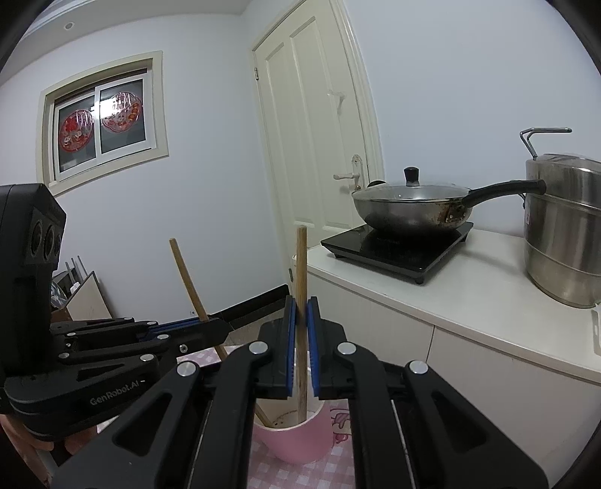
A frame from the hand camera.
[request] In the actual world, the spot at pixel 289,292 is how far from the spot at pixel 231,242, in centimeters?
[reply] That's roughly 62.7 centimeters.
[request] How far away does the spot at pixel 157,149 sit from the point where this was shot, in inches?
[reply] It's 47.4 inches away.
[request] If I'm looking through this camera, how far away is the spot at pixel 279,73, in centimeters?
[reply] It's about 114.3 centimeters away.
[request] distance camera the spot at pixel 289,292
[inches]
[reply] The camera is 73.8 inches from the spot at pixel 289,292.
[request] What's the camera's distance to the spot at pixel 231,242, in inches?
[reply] About 63.1 inches.
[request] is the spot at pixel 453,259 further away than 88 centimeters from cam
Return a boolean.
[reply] False
